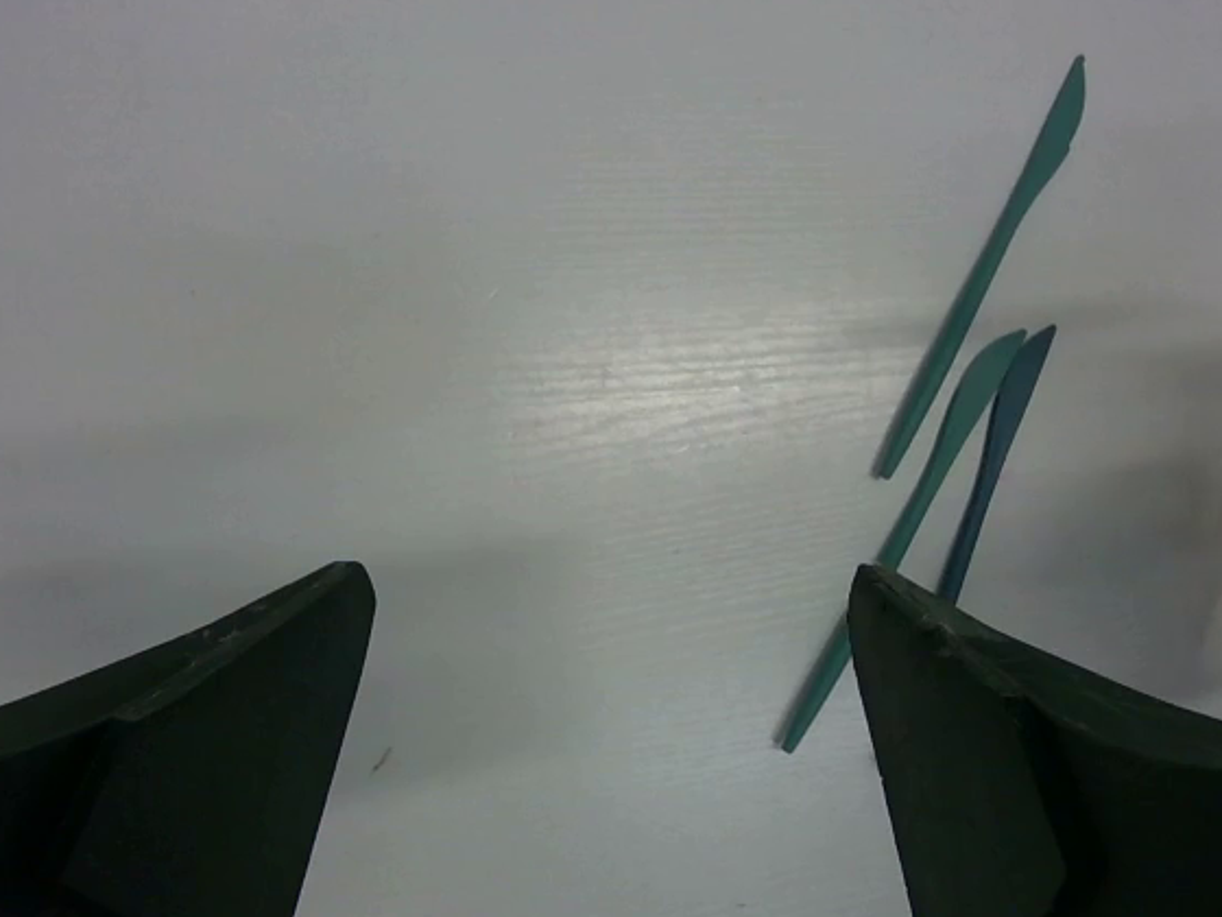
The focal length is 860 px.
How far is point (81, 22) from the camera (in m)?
0.255
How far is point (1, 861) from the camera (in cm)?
6.4
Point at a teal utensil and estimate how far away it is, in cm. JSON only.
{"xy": [1052, 147], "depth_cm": 33.4}
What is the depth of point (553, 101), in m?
0.289
